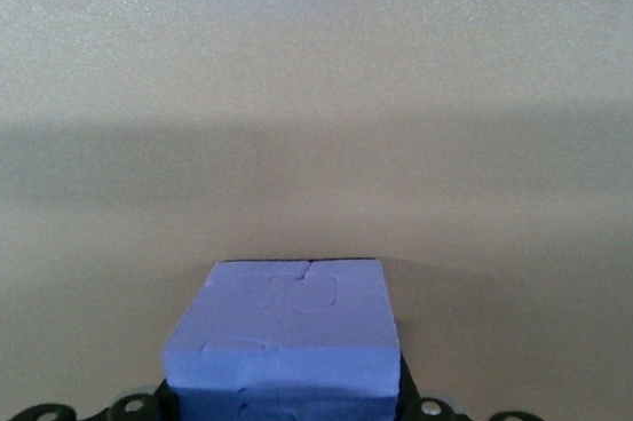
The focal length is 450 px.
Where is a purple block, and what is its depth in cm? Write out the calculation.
Pixel: (281, 358)
Edge pixels: (166, 369), (398, 369)
Size in pixels = 398 - 166 = 232 px
True size ≈ 6.0 cm
Depth = focal length * true size / size in pixels = 450 * 6.0 / 232 = 11.6 cm
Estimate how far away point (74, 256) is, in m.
0.171
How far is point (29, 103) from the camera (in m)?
0.155
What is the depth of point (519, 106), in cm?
15.1
